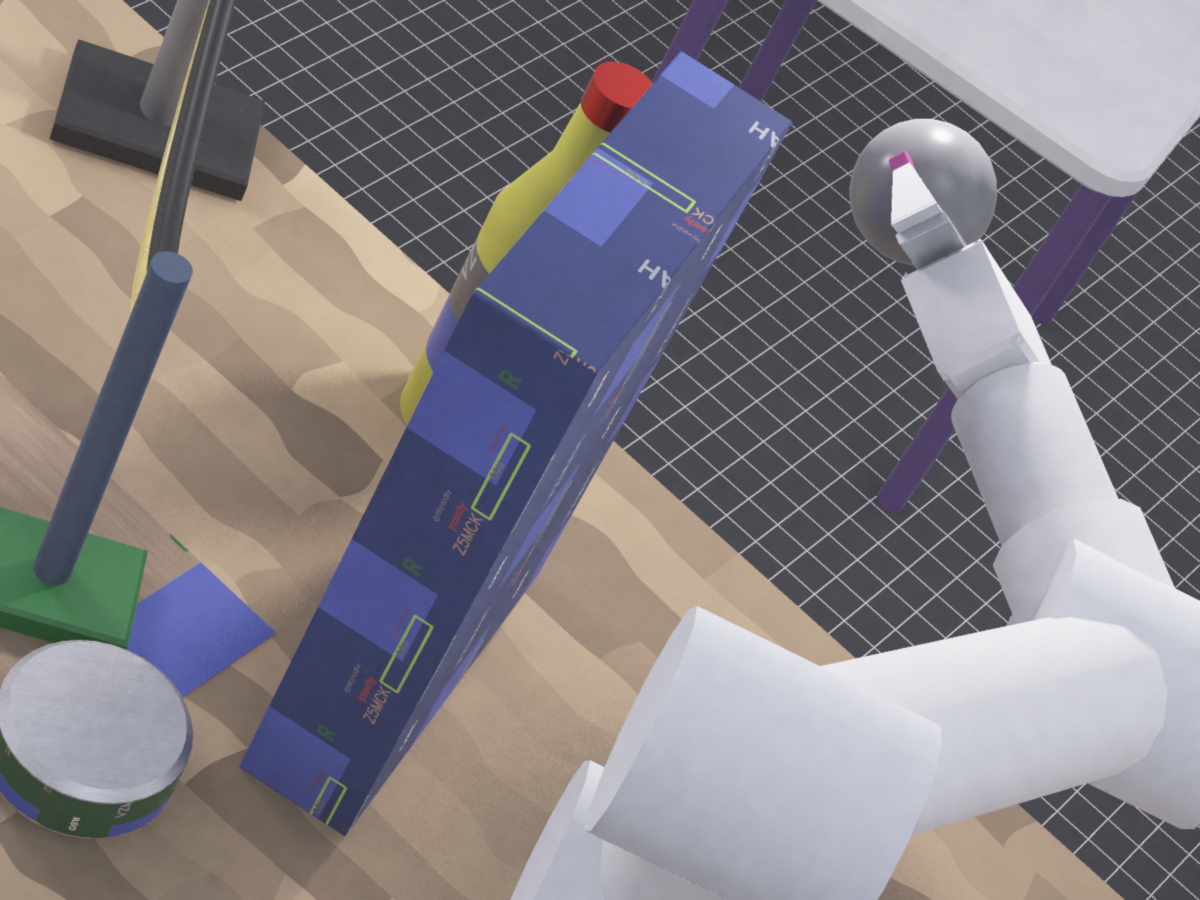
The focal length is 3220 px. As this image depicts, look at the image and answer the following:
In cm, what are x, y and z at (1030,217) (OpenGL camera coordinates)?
(46.1, 24.9, -344.8)

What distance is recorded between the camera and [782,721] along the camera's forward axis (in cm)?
108.2

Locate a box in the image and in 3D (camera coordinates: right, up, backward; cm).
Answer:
(511,436), at (-3.4, 0.5, -124.3)

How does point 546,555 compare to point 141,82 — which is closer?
point 546,555

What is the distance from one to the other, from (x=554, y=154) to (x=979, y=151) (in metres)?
0.196

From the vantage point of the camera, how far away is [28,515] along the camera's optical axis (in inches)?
57.10

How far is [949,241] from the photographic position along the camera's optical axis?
4.577ft

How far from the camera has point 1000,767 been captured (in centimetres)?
118.4

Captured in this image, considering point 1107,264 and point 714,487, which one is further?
point 1107,264

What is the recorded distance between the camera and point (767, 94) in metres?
3.420

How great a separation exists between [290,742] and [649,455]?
1.604m

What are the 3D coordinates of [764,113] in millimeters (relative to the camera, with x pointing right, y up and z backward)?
(69, 141, -1350)

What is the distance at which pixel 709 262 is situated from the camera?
139.0cm

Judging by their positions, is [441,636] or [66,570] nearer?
[441,636]

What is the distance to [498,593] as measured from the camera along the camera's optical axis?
140.0 cm

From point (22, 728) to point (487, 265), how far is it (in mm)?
327

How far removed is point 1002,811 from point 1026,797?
0.349m

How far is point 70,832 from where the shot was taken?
1356mm
